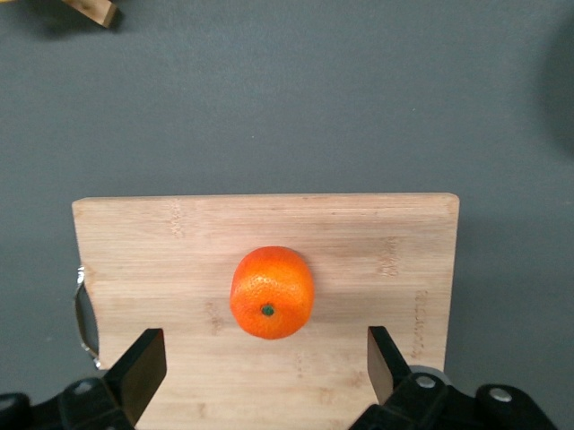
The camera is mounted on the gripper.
Q: How close are the fingertips to the board at (160, 257), distance-wise?
[a] 5.4cm [b] 17.8cm [c] 9.8cm [d] 32.4cm
A: b
Q: Are my finger tips less than 20cm off from the orange at (272, 299)?
[a] Yes [b] No
A: a
